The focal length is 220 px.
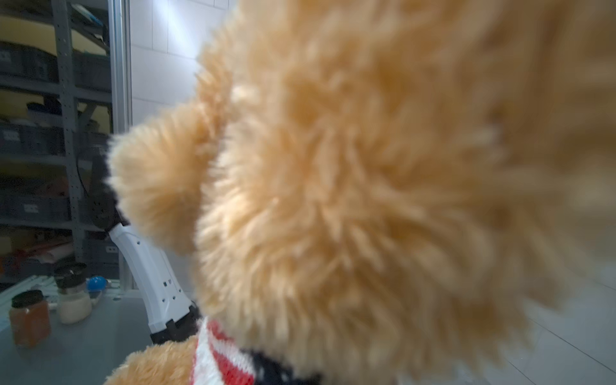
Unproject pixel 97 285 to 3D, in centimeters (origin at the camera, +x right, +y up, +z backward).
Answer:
(-59.0, -21.3, -63.6)

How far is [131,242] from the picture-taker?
1.254 feet

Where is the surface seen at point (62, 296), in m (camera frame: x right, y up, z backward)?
(-0.571, -0.201, -0.523)

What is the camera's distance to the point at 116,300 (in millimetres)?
636

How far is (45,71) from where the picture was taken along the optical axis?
4.690ft

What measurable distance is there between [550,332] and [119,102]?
1154mm

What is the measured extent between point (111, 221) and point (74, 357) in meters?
0.337

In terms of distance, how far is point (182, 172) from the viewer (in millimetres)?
62

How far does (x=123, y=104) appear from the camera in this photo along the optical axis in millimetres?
576

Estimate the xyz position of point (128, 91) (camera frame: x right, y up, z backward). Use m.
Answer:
(-0.455, 0.294, -0.585)

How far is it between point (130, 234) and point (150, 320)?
152 millimetres

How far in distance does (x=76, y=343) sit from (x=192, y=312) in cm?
31.8

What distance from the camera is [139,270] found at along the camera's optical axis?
1.279 ft

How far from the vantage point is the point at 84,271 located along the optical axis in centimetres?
54.7

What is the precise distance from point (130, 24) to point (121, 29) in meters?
0.036

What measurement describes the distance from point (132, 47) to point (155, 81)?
0.086 metres

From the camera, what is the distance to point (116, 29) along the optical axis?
53.6 cm

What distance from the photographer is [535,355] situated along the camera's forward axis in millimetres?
492
